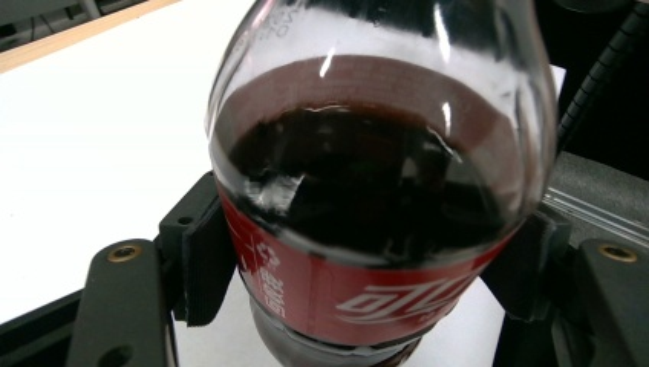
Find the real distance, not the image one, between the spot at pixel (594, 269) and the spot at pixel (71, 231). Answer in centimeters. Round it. Straight line: 27 centimeters.
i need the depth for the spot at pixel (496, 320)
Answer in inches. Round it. The depth is 8 inches.
